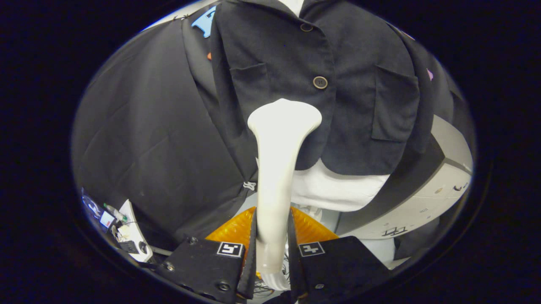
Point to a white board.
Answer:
(130, 232)

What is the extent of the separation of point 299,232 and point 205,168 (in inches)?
41.76

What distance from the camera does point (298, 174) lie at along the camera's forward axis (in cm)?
29.2

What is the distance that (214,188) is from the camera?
1134mm

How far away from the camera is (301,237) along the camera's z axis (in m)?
0.080

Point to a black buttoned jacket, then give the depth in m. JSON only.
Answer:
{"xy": [338, 84], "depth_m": 0.158}

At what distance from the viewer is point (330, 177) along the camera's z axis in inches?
10.54

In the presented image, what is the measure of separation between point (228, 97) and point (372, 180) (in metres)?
0.387

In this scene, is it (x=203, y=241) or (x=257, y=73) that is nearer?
(x=203, y=241)

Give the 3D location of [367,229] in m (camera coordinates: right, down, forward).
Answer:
(0.446, 0.417, 0.422)

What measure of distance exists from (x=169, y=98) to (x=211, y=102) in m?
0.301

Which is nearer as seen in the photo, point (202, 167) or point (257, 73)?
point (257, 73)

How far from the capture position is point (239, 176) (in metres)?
1.360

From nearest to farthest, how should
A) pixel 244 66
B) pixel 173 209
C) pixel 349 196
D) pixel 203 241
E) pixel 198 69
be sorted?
pixel 203 241
pixel 244 66
pixel 349 196
pixel 198 69
pixel 173 209

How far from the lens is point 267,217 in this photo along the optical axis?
0.108 meters

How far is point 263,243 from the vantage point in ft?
0.317

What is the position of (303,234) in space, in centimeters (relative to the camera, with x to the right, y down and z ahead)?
(2.2, 7.0, 8.4)

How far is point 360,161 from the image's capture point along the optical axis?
0.209 meters

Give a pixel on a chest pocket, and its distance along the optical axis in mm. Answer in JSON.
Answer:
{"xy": [249, 80], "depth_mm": 209}

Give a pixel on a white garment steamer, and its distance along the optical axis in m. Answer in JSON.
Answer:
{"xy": [277, 169], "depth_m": 0.127}

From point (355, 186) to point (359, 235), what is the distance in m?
0.570

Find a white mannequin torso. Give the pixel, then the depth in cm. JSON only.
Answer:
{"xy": [338, 190], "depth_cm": 28.0}
